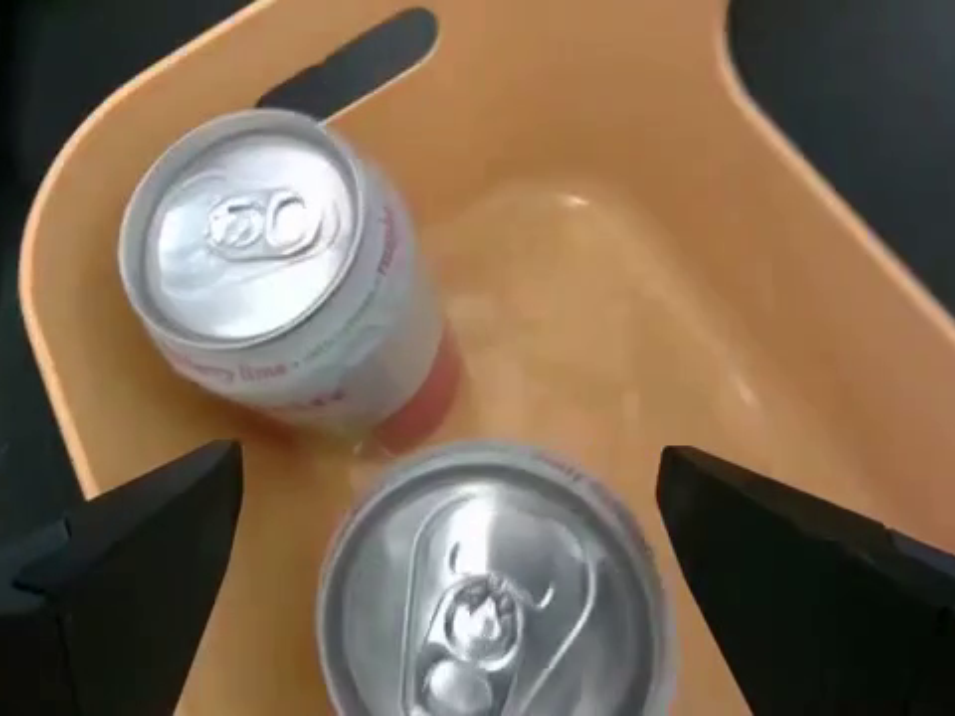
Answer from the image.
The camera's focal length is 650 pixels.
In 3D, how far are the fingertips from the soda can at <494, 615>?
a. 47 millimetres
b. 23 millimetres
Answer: b. 23 millimetres
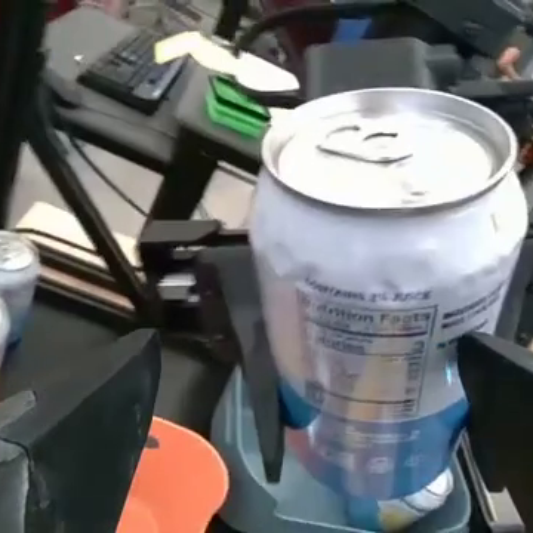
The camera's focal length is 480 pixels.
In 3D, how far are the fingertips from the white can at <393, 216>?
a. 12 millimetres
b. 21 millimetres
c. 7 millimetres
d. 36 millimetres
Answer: d. 36 millimetres
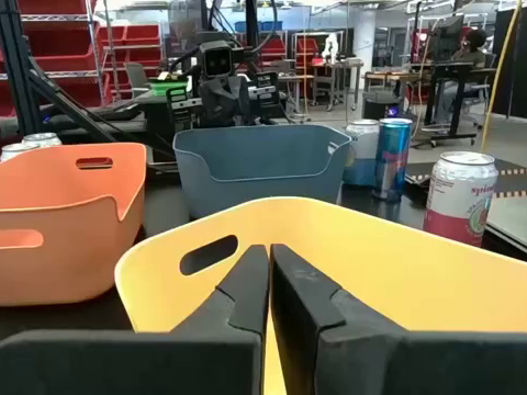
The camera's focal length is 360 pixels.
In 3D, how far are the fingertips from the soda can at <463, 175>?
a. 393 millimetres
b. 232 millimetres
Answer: a. 393 millimetres
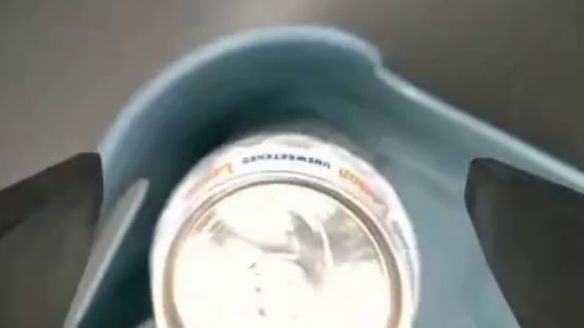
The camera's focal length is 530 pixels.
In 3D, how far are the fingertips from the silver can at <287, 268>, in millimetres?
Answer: 17 millimetres
